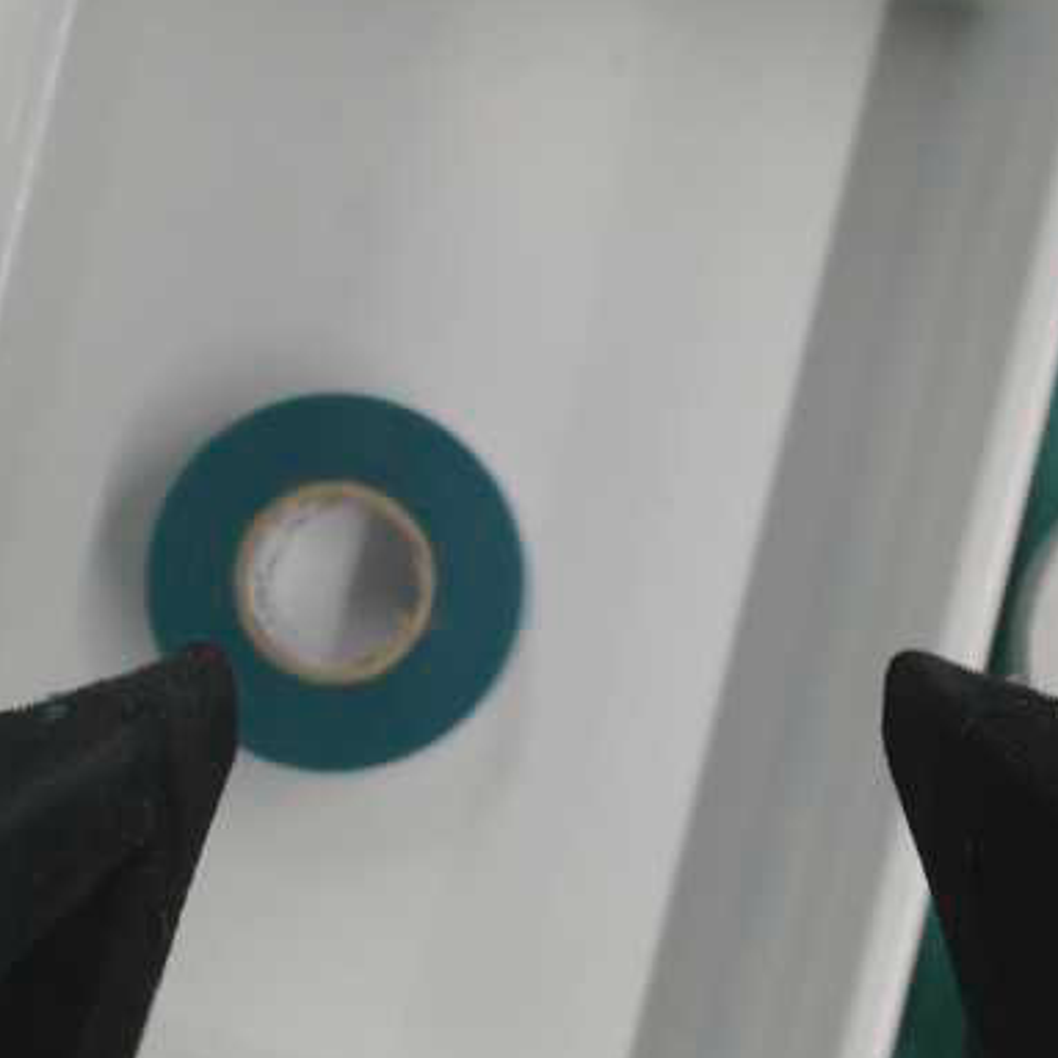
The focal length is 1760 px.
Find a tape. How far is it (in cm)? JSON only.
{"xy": [332, 540], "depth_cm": 34.4}
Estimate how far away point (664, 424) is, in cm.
34.3
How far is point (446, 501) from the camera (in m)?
0.326
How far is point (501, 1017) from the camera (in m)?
0.344
